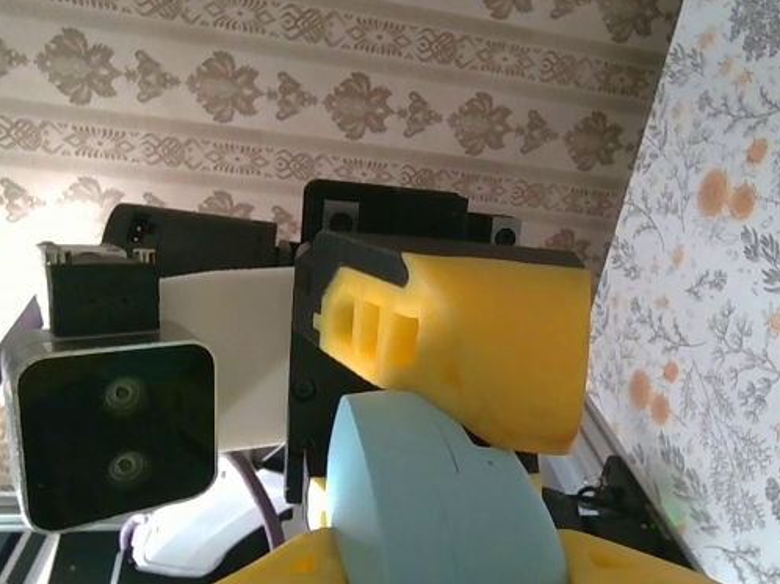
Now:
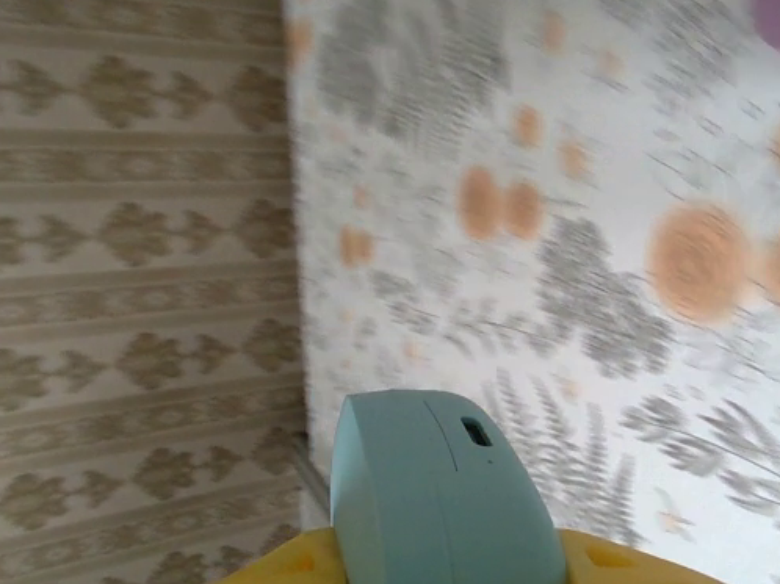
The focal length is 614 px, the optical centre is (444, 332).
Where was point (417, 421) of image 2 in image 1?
moved
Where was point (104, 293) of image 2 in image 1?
[439, 173]
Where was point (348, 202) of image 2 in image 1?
[734, 150]
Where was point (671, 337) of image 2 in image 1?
out of view
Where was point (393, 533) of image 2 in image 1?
moved
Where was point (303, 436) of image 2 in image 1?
hidden
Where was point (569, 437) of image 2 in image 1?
out of view
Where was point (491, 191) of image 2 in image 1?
out of view
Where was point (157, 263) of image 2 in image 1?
[490, 155]
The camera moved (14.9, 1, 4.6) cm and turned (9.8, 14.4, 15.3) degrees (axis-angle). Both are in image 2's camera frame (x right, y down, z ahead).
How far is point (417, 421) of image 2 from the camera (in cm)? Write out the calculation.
Match in image 1: it moved, so can't triangulate
Estimated depth ≈ 8.9 cm
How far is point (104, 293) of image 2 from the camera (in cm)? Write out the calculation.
Match in image 1: (439, 173)
Lens distortion: small
Without the rotation = (439, 173) rotated by (-9.8, -14.4, -15.3) degrees = (256, 304)
Parallax in x = 256 − 104 = 152 px
Pixels from centre = 256 − 444 = -188 px
Depth = (focal length × move right − pixels from centre × move ahead) ÷ parallax = (614 × 14.9 − (-188) × 4.6) ÷ 152 = (9148.6 − (-864.8)) ÷ 152 = 10013.4 ÷ 152 = 65.9 cm
